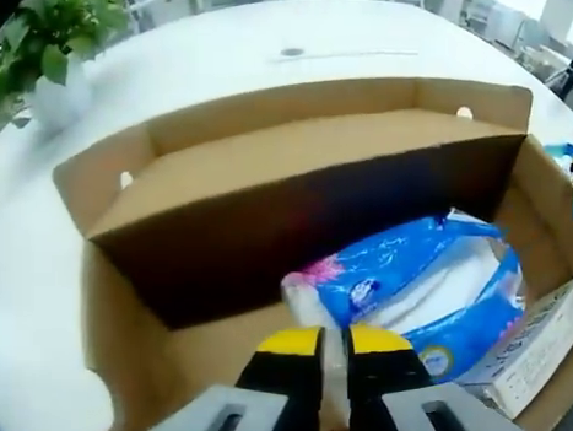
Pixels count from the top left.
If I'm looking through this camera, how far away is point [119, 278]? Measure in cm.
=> 11.7
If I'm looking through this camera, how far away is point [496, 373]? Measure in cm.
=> 7.6
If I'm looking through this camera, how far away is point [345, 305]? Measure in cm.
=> 11.8
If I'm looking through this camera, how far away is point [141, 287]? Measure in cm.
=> 13.3
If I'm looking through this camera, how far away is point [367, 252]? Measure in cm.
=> 13.7
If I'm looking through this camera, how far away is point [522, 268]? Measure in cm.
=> 14.8
